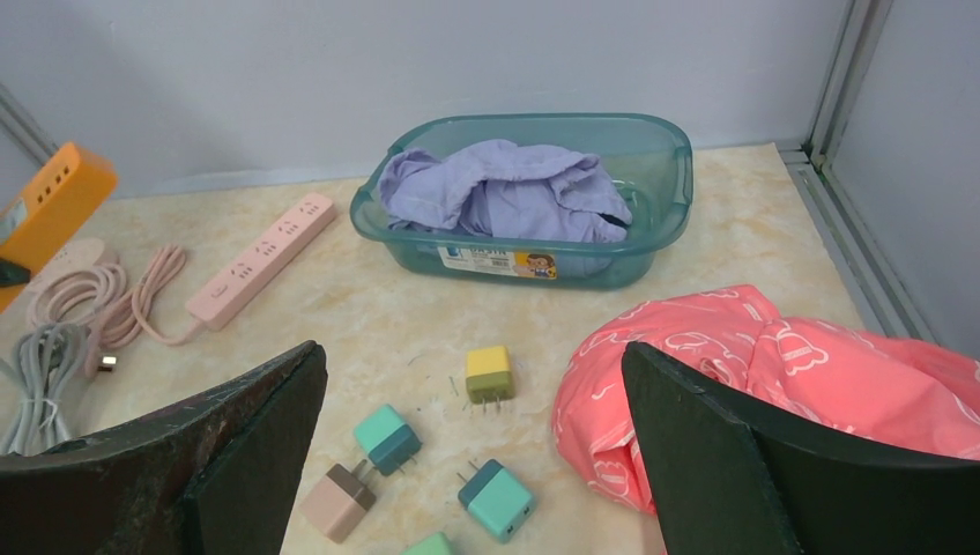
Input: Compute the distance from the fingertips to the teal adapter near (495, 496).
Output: approximately 260 millimetres
